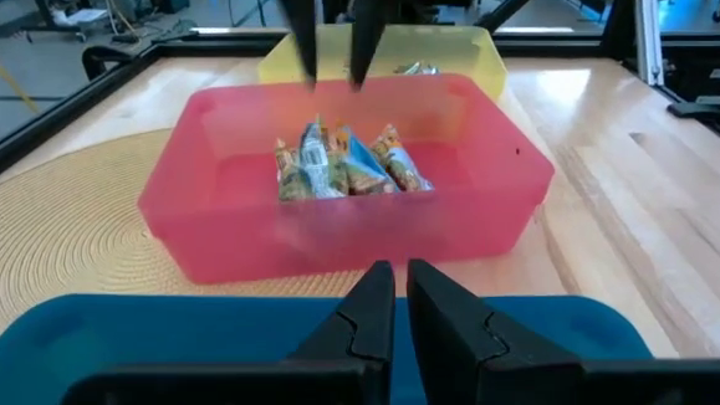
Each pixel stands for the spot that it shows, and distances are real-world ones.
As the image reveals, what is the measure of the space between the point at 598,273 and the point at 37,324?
317mm

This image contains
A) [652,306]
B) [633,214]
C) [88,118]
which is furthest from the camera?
[88,118]

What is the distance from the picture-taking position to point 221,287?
27.0 centimetres

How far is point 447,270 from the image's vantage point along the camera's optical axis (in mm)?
278

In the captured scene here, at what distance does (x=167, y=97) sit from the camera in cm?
52.8

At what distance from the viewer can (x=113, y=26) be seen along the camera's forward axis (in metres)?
3.499

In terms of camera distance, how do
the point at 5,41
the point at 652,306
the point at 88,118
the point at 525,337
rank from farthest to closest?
the point at 5,41 > the point at 88,118 > the point at 652,306 > the point at 525,337

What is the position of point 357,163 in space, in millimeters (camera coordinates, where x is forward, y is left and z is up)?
(327, 2, 32)

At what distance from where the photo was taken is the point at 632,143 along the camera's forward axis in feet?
1.341

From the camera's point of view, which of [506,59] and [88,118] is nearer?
[88,118]

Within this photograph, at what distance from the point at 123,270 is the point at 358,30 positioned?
23.4 centimetres

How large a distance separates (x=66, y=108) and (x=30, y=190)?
16.2cm

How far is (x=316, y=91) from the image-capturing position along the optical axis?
377mm

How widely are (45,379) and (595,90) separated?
0.606 metres

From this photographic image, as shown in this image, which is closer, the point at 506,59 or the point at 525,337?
the point at 525,337

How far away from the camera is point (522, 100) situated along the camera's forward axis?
1.634 ft

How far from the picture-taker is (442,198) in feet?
0.799

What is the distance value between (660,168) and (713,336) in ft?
0.632

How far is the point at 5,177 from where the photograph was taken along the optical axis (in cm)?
38.5

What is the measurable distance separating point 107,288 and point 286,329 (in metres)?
0.164

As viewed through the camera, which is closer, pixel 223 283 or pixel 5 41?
pixel 223 283

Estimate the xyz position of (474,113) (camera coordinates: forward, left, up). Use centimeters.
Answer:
(36.5, -10.4, 8.1)

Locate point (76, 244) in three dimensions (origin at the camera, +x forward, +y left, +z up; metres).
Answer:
(0.305, 0.217, -0.032)
